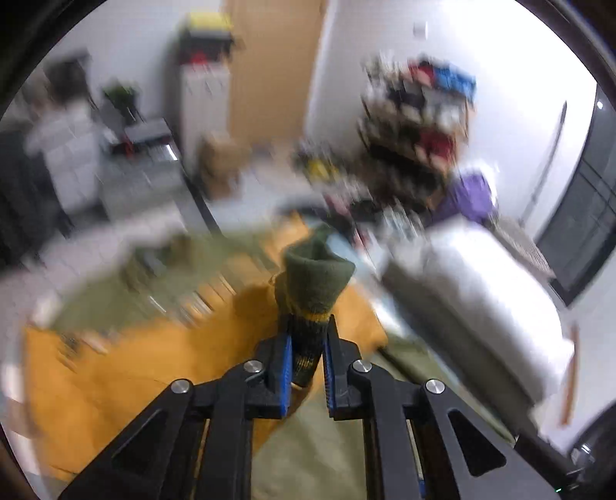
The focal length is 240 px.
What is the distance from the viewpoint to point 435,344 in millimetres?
296

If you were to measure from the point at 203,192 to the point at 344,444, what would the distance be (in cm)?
122.7

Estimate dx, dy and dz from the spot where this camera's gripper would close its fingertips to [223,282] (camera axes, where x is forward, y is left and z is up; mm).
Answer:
(137, 98, 11)

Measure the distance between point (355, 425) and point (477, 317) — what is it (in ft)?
0.685

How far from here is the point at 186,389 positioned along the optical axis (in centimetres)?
6.2

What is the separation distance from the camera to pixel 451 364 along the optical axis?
0.275 m

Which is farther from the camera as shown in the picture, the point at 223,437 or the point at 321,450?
the point at 321,450

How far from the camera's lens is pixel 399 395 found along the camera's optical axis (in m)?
0.061

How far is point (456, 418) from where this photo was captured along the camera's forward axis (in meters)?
0.051

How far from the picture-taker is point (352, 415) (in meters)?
0.065

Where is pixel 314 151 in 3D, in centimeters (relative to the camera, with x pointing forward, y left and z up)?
(146.3, -4.3, 73.2)

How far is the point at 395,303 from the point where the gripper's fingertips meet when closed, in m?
0.250

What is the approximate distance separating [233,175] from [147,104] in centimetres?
87.8

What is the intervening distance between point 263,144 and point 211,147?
2.694 ft

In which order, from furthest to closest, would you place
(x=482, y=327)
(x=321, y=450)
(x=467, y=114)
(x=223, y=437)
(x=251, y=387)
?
(x=467, y=114) > (x=482, y=327) > (x=321, y=450) > (x=251, y=387) > (x=223, y=437)

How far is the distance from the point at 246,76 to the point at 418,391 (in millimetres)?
1891

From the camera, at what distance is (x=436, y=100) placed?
0.788 meters

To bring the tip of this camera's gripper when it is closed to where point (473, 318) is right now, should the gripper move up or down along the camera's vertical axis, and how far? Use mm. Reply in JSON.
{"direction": "down", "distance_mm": 41}

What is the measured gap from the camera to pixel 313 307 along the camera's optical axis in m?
0.089

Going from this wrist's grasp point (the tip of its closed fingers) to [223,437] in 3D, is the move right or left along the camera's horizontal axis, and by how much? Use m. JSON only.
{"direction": "left", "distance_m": 0.021}

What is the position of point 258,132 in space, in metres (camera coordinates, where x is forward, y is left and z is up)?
(1.681, 0.397, 1.030)

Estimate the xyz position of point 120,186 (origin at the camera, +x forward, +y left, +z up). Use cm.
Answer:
(85.4, 91.2, 36.8)

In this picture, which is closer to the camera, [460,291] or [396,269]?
[460,291]

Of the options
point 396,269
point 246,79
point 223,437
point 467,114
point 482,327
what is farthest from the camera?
point 246,79

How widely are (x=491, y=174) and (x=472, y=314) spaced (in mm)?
1068

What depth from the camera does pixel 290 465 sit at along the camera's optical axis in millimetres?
156
